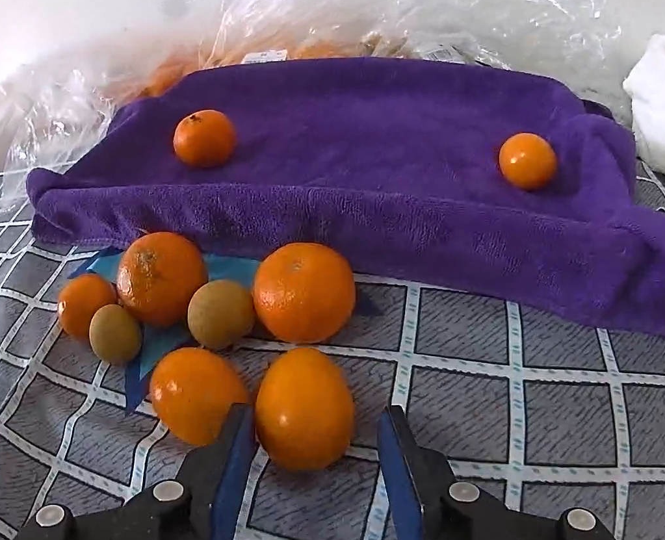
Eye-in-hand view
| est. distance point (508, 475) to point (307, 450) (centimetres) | 7 |
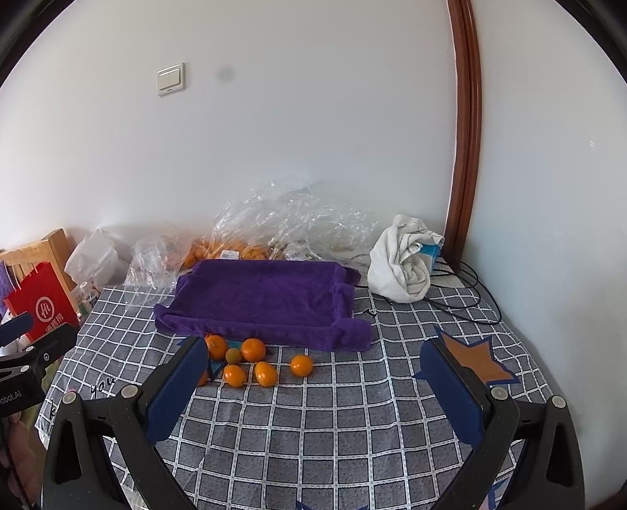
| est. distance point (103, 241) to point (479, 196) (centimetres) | 112 |
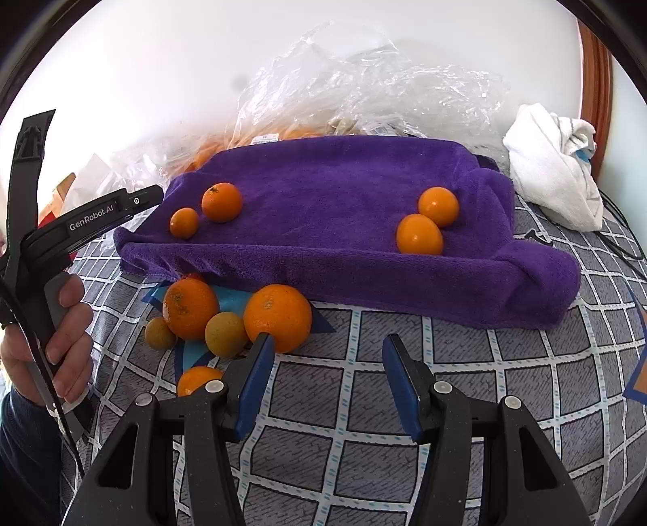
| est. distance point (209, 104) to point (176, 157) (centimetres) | 17 |
